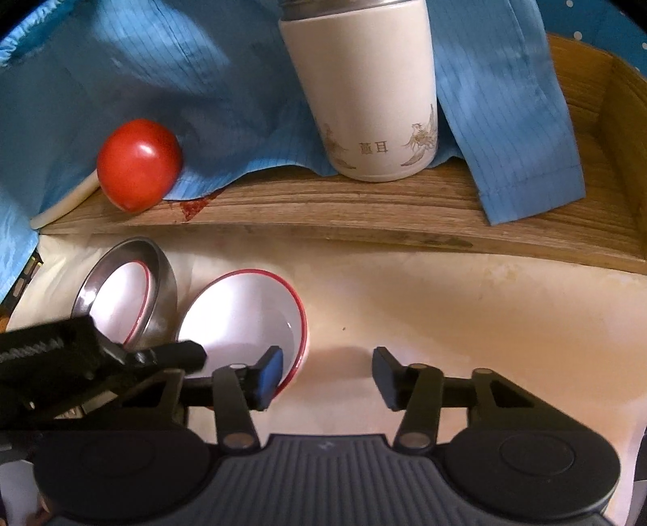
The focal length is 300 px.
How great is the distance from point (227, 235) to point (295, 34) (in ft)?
0.573

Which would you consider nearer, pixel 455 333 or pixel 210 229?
pixel 455 333

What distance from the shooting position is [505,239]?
12.2 cm

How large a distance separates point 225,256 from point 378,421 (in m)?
0.172

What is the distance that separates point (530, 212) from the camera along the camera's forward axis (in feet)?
0.394

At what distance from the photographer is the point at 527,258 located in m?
0.123

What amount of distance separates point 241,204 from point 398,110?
0.108 meters

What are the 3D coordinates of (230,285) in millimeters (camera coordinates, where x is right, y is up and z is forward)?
(-65, -3, 192)

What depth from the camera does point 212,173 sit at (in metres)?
0.198

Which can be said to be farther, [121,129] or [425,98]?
[121,129]

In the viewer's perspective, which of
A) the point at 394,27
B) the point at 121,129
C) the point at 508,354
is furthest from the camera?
the point at 121,129

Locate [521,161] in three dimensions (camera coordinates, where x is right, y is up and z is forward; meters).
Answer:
(0.096, 0.060, 0.119)

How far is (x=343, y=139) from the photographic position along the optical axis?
0.136m

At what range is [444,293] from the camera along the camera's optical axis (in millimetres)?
148

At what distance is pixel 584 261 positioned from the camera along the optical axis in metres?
0.108

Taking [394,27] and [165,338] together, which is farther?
[165,338]

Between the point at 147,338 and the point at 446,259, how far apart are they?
0.617ft

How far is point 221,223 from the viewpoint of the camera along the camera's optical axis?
0.175m

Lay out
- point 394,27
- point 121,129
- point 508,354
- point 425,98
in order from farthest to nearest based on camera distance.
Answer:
1. point 121,129
2. point 508,354
3. point 425,98
4. point 394,27

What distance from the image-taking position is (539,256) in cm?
12.0

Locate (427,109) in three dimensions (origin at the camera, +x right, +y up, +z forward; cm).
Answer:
(4.7, 8.1, 12.0)

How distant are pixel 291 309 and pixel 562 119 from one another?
190 millimetres

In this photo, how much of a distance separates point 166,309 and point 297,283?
3.78 inches
